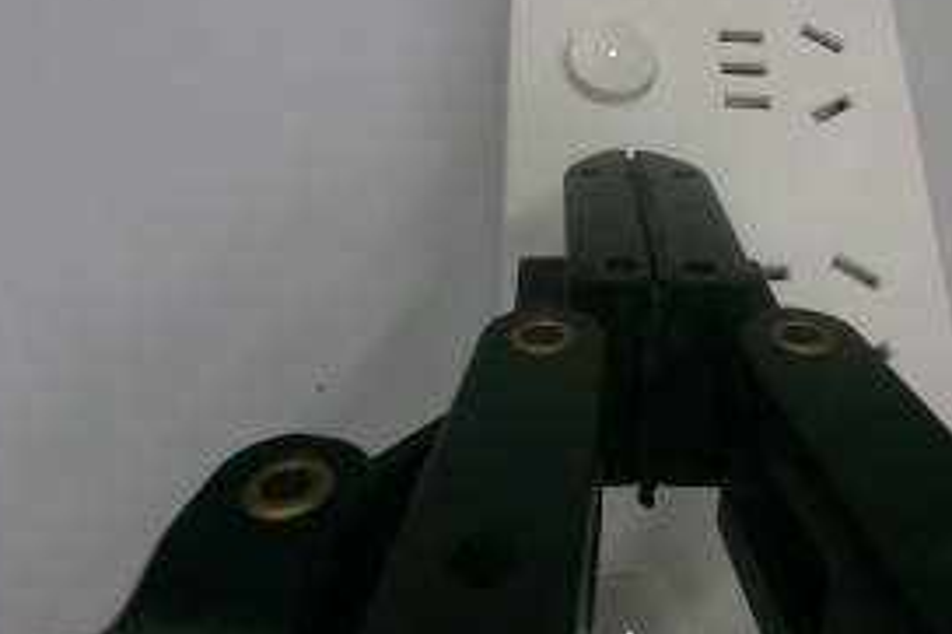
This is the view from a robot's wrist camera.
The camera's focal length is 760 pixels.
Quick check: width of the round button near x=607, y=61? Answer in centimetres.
1.5 cm.
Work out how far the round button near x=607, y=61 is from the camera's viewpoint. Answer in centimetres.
12.4 cm.
